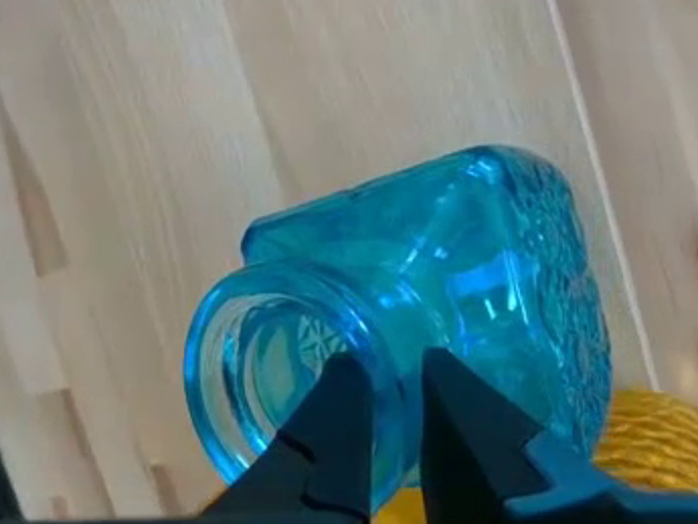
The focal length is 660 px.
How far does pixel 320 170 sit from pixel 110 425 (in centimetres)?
23.5

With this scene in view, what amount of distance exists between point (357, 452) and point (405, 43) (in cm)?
17.8

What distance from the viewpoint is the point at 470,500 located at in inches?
2.53

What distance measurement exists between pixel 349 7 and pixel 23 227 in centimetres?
26.0

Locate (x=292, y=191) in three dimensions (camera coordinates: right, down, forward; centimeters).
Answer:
(-2.2, -2.7, 25.1)

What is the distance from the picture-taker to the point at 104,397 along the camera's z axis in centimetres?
38.5

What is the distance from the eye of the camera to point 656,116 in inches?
9.21

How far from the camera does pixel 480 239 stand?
0.12m

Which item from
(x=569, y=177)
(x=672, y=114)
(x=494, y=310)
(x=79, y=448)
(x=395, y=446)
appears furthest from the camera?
(x=79, y=448)

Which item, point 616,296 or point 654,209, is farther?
point 654,209

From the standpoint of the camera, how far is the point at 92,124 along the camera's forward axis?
0.29 m

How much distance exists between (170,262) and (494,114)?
0.491 feet

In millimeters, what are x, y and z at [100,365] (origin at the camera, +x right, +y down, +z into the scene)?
(-146, 60, 380)

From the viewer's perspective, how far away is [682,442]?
18.0cm

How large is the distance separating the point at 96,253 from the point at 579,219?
264 millimetres

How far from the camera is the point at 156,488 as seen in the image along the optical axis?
1.251 ft

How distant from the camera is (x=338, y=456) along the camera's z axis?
6.9 cm

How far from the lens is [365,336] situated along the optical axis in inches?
4.04

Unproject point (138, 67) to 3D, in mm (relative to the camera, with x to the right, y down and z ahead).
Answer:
(-87, -80, 270)

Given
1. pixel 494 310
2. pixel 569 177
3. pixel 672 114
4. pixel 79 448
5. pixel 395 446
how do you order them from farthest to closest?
1. pixel 79 448
2. pixel 672 114
3. pixel 569 177
4. pixel 494 310
5. pixel 395 446

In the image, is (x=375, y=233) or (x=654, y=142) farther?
(x=654, y=142)

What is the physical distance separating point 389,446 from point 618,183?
0.18 metres

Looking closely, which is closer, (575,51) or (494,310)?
(494,310)
